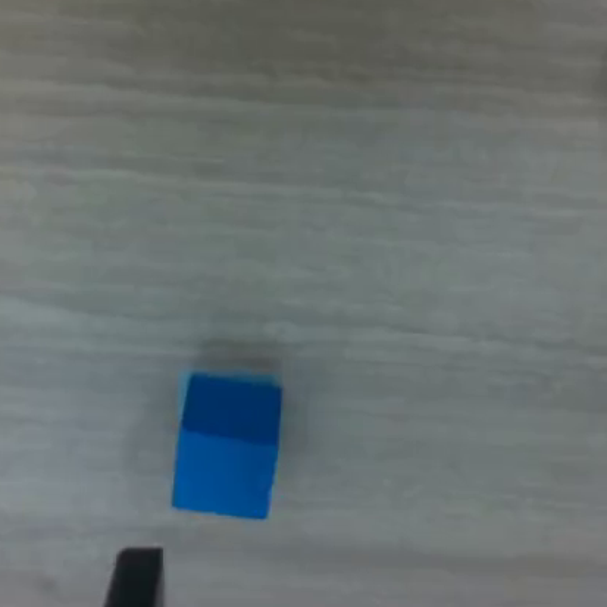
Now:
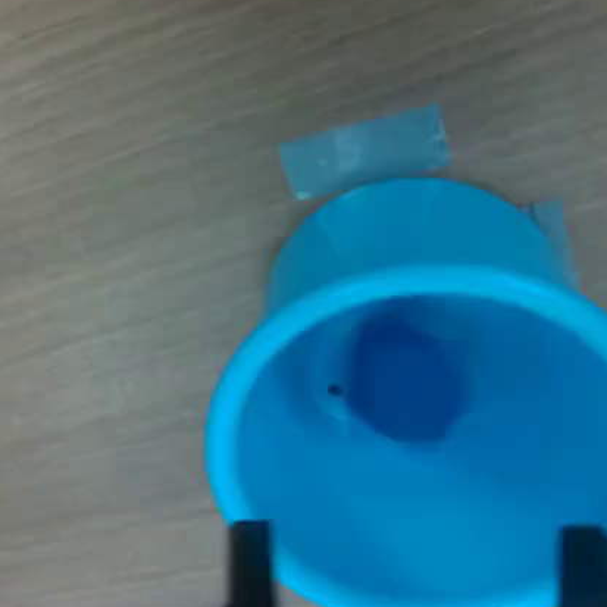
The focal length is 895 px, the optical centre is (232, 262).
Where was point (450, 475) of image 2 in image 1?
out of view
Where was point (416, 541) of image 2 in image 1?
out of view
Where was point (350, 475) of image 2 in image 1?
out of view
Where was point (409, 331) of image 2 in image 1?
out of view
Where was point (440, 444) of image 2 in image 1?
out of view
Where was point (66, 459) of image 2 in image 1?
out of view
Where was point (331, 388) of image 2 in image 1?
out of view
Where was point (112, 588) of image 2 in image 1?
out of view
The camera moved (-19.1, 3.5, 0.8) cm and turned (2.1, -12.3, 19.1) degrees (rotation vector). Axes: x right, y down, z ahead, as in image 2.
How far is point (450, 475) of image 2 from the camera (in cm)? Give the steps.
Match in image 1: out of view, so can't triangulate
Estimated depth ≈ 25.4 cm
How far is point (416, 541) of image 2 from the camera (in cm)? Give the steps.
Match in image 1: out of view, so can't triangulate
Estimated depth ≈ 23.7 cm
